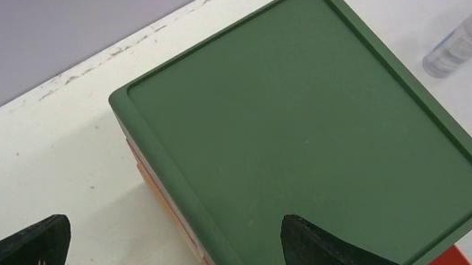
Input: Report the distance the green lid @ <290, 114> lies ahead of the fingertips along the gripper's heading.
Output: 98 millimetres
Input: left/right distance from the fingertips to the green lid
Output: 73 millimetres to the right
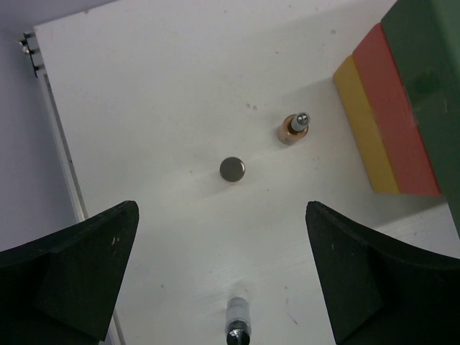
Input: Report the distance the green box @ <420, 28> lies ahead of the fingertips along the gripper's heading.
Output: 171 millimetres
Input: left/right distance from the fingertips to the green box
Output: 170 millimetres to the right
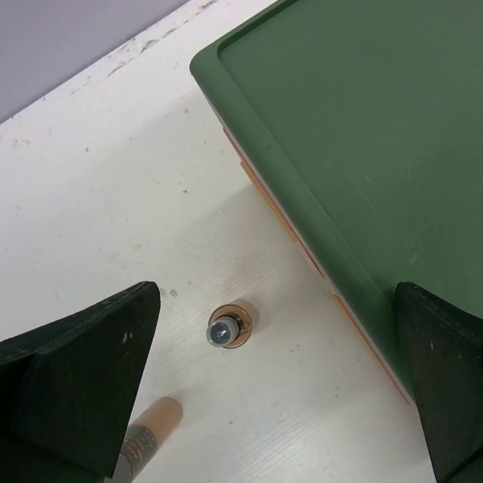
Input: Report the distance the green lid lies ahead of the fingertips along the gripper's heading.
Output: 53 millimetres
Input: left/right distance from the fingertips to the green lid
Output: 61 millimetres to the right
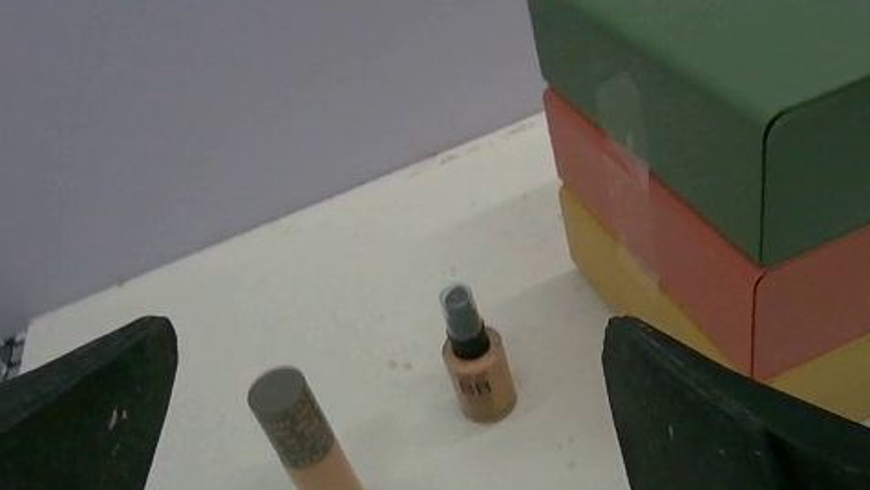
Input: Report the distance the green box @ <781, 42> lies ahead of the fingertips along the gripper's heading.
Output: 144 millimetres
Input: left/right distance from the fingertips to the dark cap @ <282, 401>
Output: 56 millimetres to the left
